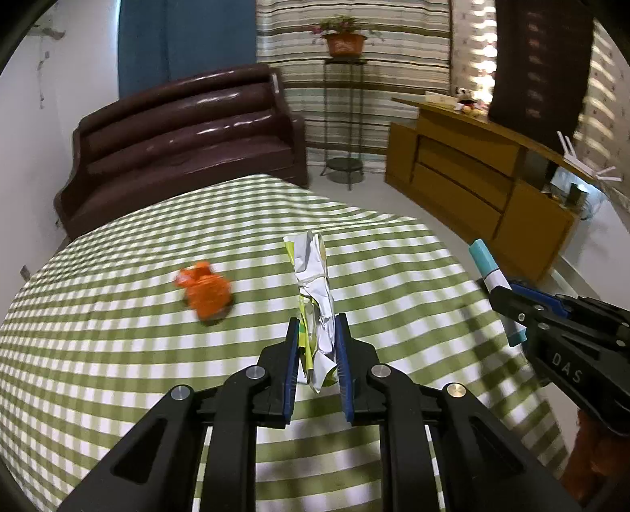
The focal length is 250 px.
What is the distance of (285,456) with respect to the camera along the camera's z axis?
0.395 ft

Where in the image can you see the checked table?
[112,355]

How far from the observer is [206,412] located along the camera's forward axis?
0.06 m

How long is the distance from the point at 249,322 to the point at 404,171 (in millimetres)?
1626

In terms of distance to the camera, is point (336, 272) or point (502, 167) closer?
point (336, 272)

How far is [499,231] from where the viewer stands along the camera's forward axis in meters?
0.97

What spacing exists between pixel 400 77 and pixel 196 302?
2.06 m

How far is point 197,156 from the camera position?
1.45 m

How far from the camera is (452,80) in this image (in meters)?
1.34

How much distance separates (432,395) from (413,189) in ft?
5.46

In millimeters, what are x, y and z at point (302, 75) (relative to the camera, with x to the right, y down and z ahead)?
(-109, -1507, 1655)

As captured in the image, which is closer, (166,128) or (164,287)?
(164,287)

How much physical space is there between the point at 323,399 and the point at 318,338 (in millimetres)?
79

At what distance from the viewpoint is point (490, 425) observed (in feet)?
0.14

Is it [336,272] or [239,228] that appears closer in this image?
[336,272]

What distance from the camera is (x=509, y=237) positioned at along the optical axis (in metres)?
0.92

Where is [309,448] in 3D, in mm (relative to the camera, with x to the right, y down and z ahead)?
(-4, 125, 124)

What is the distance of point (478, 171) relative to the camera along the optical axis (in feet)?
3.25
